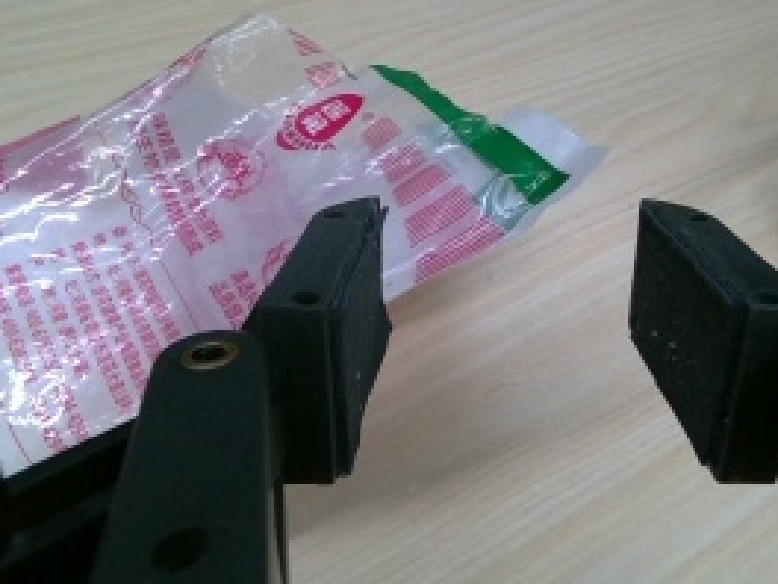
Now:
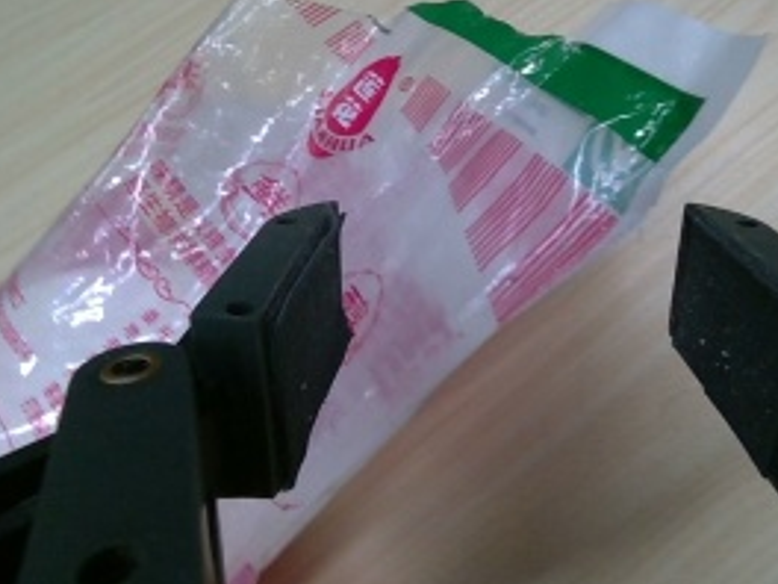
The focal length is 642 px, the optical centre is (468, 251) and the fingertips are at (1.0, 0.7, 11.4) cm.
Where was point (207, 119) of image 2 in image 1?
[202, 95]
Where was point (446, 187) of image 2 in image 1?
[390, 191]
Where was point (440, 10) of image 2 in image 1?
[397, 74]
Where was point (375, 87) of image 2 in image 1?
[341, 112]
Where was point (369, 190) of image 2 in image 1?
[325, 180]
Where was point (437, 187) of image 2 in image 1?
[382, 190]
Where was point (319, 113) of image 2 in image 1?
[289, 118]
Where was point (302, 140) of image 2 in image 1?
[271, 133]
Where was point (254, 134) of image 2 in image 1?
[236, 118]
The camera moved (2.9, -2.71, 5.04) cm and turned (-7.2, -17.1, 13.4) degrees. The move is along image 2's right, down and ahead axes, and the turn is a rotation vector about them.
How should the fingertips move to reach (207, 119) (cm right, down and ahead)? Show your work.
Match in image 1: (202, 95)
Lens distortion: small
Corrected for the turn = (202, 95) rotated by (7.2, 17.1, -13.4) degrees = (365, 65)
Parallax in x = 365 - 207 = 158 px
Pixels from centre = 365 - 468 = -103 px
Depth = (focal length * move right - pixels from centre * move ahead) / parallax = (642 * 2.9 - (-103) * 5.04) / 158 = (1861.8 - (-519.12)) / 158 = 2380.92 / 158 = 15.1 cm
Right of the camera = (x - centre x) * depth / focal length = (207 - 468) * 15.1 / 642 = -6.1 cm
Down from the camera = (y - centre y) * depth / focal length = (119 - 251) * 15.1 / 642 = -3.1 cm
Offset = (right, down, depth) - fingertips = (-6.1, -3.1, 15.1) - (1.0, 0.7, 11.4) = (-7.1, -3.8, 3.7) cm
Is that point where the fingertips would close? no
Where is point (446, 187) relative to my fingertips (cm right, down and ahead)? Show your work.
Match in image 1: (390, 191)
Lens distortion: small
Corrected for the turn = (390, 191) rotated by (7.2, 17.1, -13.4) degrees = (560, 105)
Parallax in x = 560 - 446 = 114 px
Pixels from centre = 560 - 468 = 92 px
Depth = (focal length * move right - pixels from centre * move ahead) / parallax = (642 * 2.9 - 92 * 5.04) / 114 = (1861.8 - 463.68) / 114 = 1398.12 / 114 = 12.3 cm
Right of the camera = (x - centre x) * depth / focal length = (446 - 468) * 12.3 / 642 = -0.4 cm
Down from the camera = (y - centre y) * depth / focal length = (187 - 251) * 12.3 / 642 = -1.2 cm
Offset = (right, down, depth) - fingertips = (-0.4, -1.2, 12.3) - (1.0, 0.7, 11.4) = (-1.4, -1.9, 0.9) cm
Is that point where the fingertips would close? maybe
